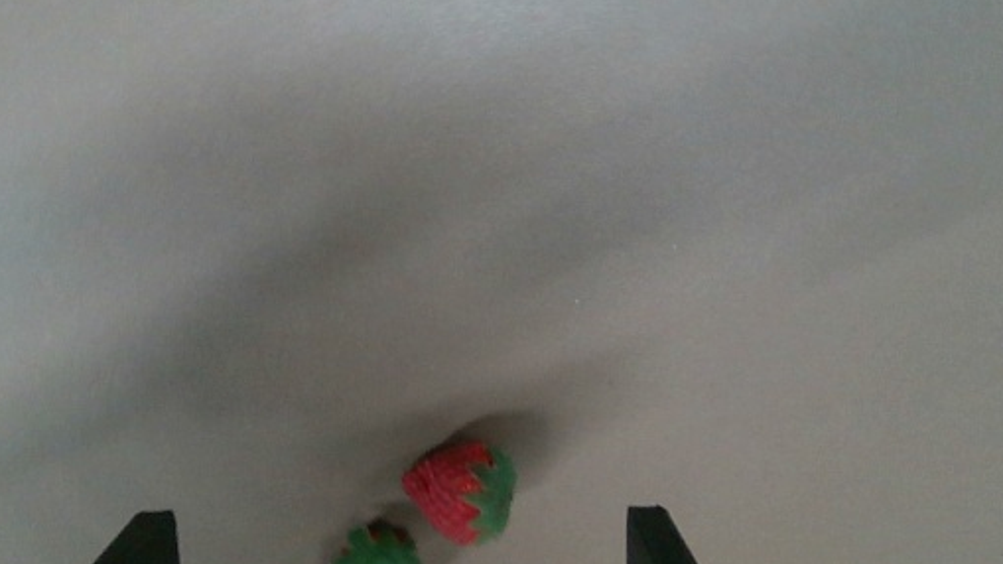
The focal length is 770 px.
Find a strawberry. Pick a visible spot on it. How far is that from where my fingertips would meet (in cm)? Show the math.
Where the fingertips would meet: pixel (404, 521), depth ~ 16.4 cm
Strawberry: pixel (460, 486), depth ~ 23.2 cm
Ahead = object depth - fingertip depth = 23.2 - 16.4 = 6.8 cm
Right of the fingertips ~ 1.3 cm
Down from the fingertips ~ 1.4 cm
Distance = sqrt(ahead**2 + right**2 + down**2) = sqrt(6.8**2 + 1.3**2 + 1.4**2) = 7.1 cm
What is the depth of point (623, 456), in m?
0.258
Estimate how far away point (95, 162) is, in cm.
22.0
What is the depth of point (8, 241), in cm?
22.5
